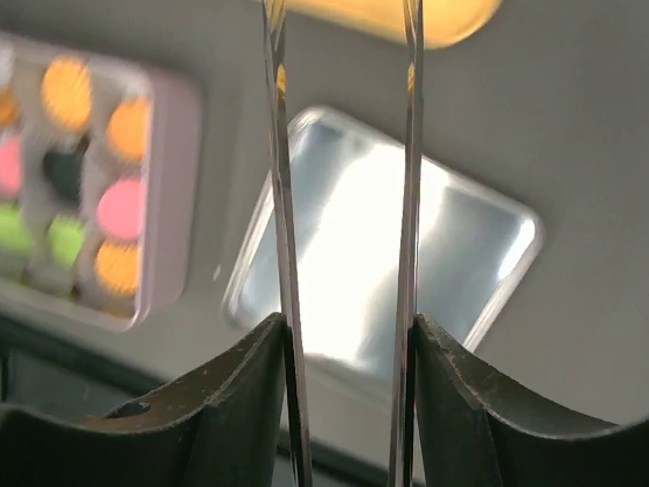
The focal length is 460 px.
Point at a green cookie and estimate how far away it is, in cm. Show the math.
Position in the image: (8, 235)
Endpoints: (10, 204), (10, 251)
Size in pixels = 251 - 204 = 47 px
Physical size ≈ 3.9 cm
Depth = focal length · physical size / size in pixels = 460 · 3.9 / 47 = 38.2 cm
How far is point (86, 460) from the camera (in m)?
0.041
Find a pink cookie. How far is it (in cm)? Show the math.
Position in the image: (120, 206)
Endpoints: (120, 180), (120, 239)
Size in pixels = 239 - 180 = 59 px
Physical size ≈ 4.4 cm
Depth = focal length · physical size / size in pixels = 460 · 4.4 / 59 = 34.3 cm
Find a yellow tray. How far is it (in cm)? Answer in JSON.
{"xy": [364, 4], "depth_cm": 28.6}
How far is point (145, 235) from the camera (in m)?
0.316
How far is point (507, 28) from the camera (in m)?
0.275
